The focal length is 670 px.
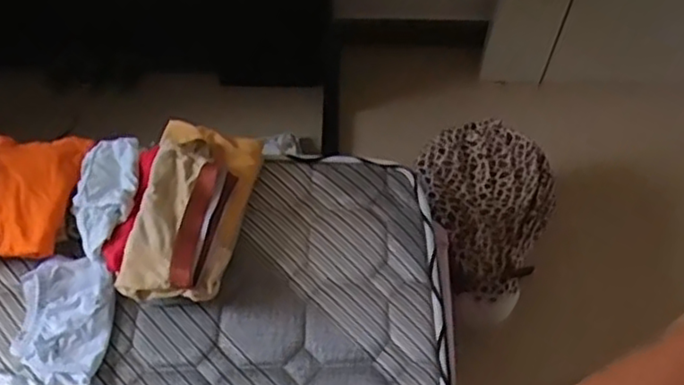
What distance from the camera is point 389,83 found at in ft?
6.44

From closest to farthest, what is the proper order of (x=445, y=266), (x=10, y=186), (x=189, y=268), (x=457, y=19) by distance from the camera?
(x=189, y=268), (x=10, y=186), (x=445, y=266), (x=457, y=19)

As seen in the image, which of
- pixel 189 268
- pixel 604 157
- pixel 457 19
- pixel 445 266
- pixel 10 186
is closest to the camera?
pixel 189 268

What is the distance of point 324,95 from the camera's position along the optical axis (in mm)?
1699

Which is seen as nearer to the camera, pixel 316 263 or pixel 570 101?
pixel 316 263

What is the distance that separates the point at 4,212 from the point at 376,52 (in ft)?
3.85

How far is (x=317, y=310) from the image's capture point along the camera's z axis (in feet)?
3.14

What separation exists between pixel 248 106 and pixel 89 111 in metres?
0.42

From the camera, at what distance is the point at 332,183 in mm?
1060

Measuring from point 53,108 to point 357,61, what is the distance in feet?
2.74

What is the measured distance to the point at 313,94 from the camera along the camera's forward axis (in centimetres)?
169.7

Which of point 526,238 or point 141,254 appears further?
point 526,238

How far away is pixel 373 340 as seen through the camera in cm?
94.2

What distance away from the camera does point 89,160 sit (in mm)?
1020

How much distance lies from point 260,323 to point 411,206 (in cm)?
29.6

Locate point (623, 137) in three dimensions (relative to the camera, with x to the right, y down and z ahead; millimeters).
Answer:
(788, -154, 1867)

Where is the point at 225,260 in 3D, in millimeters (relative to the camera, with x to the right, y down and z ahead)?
(-164, 96, 934)

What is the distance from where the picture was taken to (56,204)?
38.37 inches

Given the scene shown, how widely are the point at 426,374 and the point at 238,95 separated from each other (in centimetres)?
106.4

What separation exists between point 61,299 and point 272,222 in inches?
12.55

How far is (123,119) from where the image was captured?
1.80 m

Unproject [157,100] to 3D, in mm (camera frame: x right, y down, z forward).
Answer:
(-493, -244, 1777)

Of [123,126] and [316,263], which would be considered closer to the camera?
[316,263]
